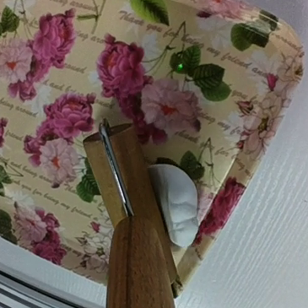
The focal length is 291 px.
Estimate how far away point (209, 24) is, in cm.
13.2
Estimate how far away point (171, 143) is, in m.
0.169
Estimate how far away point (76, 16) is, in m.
0.143
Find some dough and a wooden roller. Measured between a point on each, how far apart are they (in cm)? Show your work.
Dough: at (174, 202), depth ~ 16.7 cm
Wooden roller: at (134, 244), depth ~ 12.9 cm
Gap in the image plane ~ 2.7 cm
Depth gap = 16.7 - 12.9 = 3.8 cm
Distance = sqrt(gap in the image plane**2 + depth gap**2) = sqrt(2.7**2 + 3.8**2) = 4.7 cm
